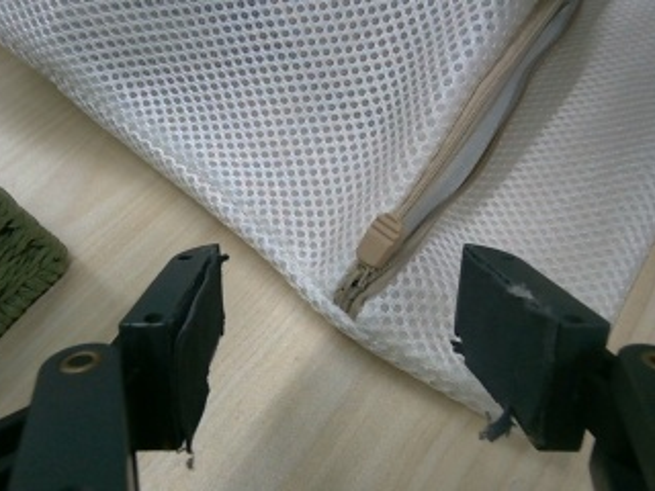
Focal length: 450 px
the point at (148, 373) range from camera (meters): 0.06
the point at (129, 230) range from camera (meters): 0.17
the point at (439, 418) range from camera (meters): 0.13
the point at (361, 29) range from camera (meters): 0.15
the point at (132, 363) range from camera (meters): 0.06
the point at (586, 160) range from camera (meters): 0.17
